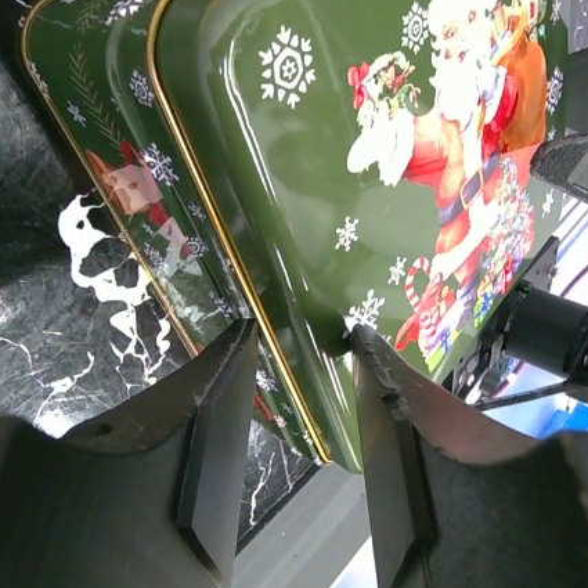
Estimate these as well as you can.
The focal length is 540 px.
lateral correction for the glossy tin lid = right
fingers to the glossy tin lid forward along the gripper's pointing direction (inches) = 1.1
